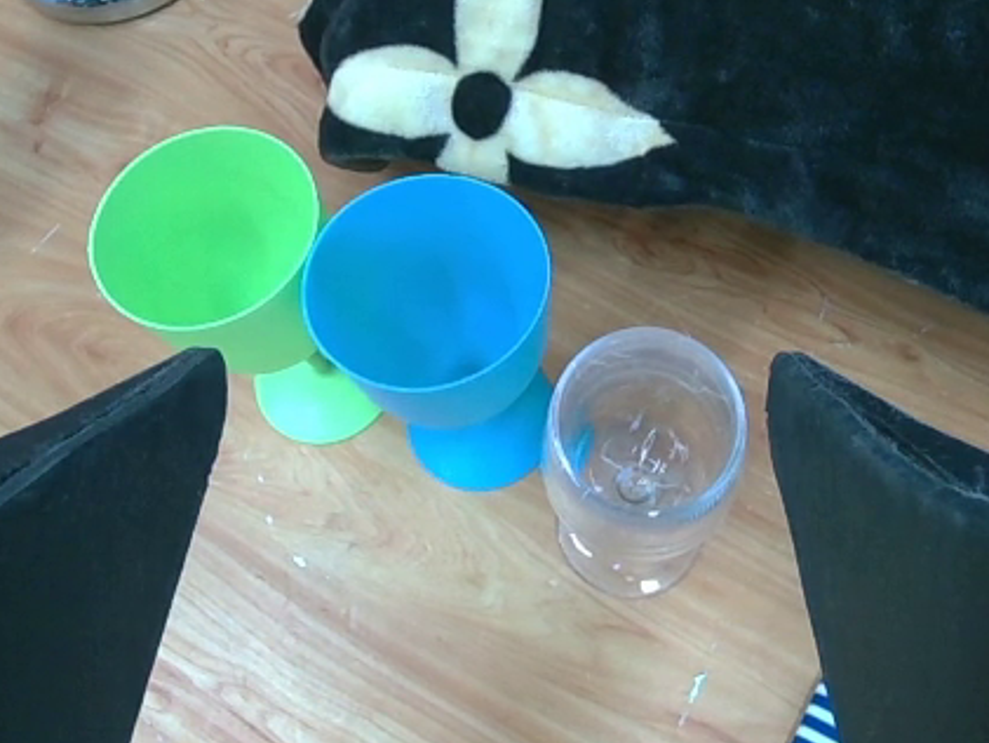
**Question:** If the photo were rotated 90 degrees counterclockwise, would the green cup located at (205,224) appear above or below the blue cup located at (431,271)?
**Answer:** Below

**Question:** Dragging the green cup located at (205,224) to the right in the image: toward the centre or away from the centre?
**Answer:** Toward the centre

